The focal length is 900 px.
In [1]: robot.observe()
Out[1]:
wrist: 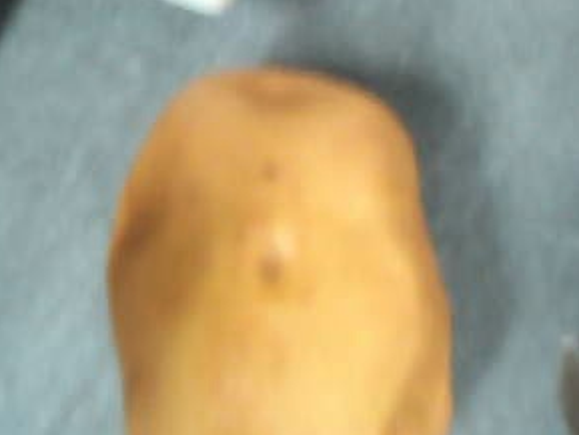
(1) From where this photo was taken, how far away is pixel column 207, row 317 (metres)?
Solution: Approx. 0.148 metres.
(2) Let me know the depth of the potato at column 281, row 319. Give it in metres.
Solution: Approx. 0.146 metres.
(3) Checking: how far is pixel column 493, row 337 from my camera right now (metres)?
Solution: Approx. 0.199 metres.
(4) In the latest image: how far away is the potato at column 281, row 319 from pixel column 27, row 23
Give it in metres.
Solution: Approx. 0.112 metres.
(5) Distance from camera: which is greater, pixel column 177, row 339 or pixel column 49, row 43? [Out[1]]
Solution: Pixel column 49, row 43.
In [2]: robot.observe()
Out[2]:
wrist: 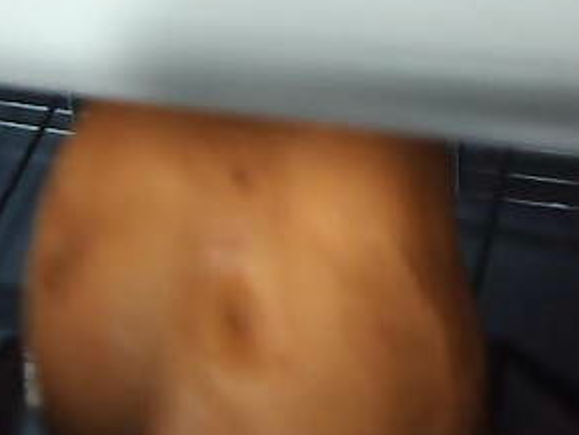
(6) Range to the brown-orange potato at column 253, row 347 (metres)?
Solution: Approx. 0.098 metres.
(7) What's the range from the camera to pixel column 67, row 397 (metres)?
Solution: Approx. 0.108 metres.
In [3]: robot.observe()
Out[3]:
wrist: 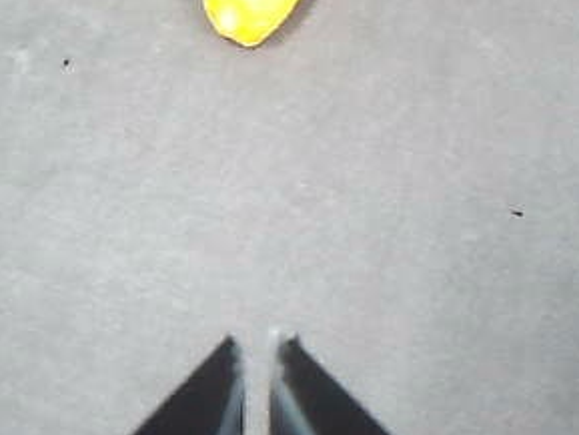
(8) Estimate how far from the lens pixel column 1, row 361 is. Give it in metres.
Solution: Approx. 0.393 metres.
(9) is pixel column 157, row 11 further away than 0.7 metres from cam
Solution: No.
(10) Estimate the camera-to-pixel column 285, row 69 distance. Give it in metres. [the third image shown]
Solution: Approx. 0.489 metres.
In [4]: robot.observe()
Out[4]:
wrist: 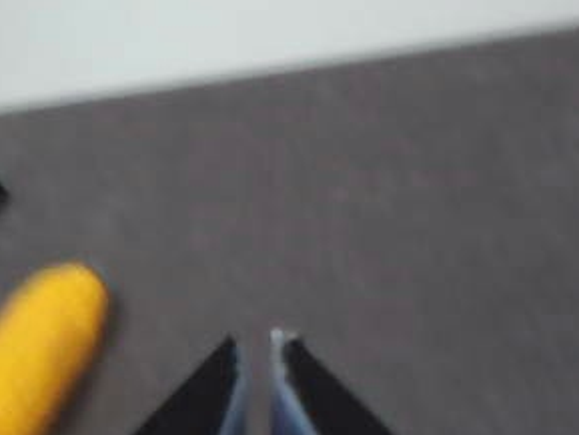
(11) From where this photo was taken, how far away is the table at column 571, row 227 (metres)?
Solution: Approx. 0.505 metres.
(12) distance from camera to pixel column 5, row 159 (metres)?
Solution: Approx. 0.695 metres.
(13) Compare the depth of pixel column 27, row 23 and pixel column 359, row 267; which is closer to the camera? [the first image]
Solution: Pixel column 359, row 267.
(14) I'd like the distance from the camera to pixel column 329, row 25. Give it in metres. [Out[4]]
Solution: Approx. 0.779 metres.
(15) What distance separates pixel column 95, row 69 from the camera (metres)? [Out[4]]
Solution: Approx. 0.785 metres.
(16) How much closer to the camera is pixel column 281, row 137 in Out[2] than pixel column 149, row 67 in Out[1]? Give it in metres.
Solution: 0.109 metres.
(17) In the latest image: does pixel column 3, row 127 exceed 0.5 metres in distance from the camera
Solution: Yes.
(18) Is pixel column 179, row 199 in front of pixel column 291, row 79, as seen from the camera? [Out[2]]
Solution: No.
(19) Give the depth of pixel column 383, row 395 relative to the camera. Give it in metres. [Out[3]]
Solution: Approx. 0.414 metres.
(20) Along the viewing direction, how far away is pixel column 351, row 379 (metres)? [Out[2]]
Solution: Approx. 0.100 metres.
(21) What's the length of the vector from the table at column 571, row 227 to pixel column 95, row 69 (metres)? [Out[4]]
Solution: Approx. 0.452 metres.
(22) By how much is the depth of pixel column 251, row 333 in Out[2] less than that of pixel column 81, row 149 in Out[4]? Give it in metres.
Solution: 0.595 metres.
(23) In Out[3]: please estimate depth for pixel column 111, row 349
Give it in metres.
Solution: Approx. 0.403 metres.
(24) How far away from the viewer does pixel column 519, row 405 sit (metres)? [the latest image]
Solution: Approx. 0.387 metres.
